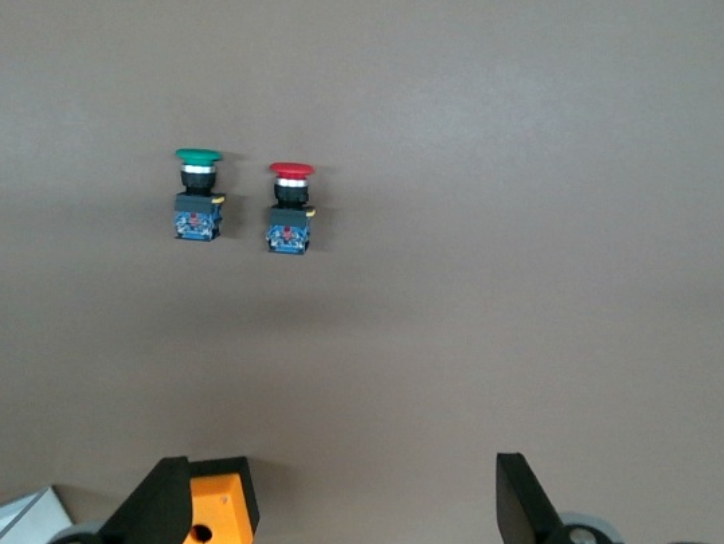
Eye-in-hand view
Give me the depth of point (282, 423). I need it in inches. Approximately 20.9 inches.
Checking: how far is the green button at (196, 195) from my camera right now, in inches? Approximately 18.1 inches.
For my depth test, please say which of point (250, 374) and point (399, 59) is the farther object. Point (250, 374).
How far back from the lens is point (352, 370), in inches? Approximately 20.2 inches.
Distance of point (547, 524) from the lens, in inches? Approximately 4.4 inches.
how far away is point (626, 258) from the camera in this shot
I need it in inches. Approximately 18.7 inches.
